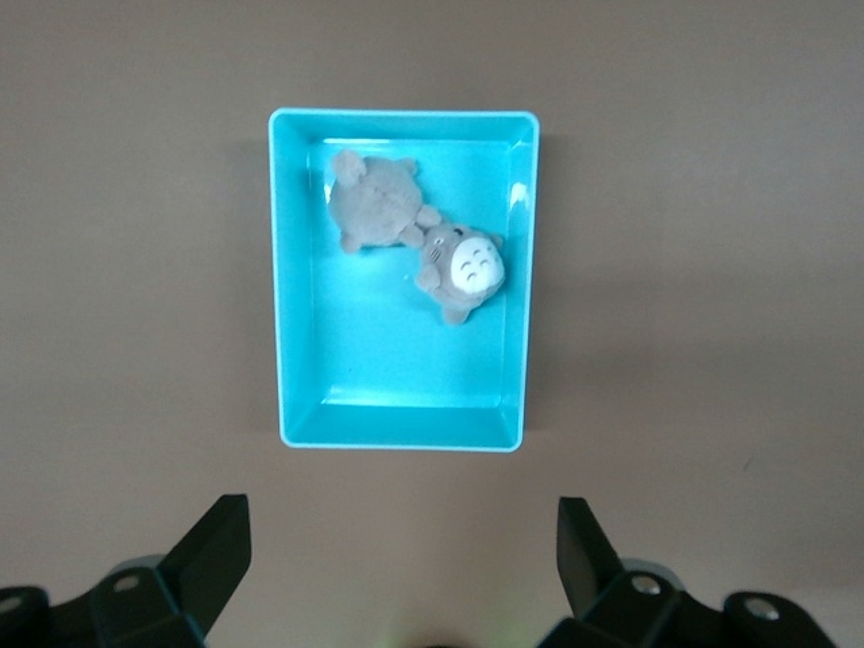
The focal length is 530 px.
**On screen, is the grey plush toy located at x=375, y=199 positioned down or up compared with the blue container located at x=375, y=374?**
Up.

**Is the blue container located at x=375, y=374 wider than 50cm in width? (yes/no)**
No.

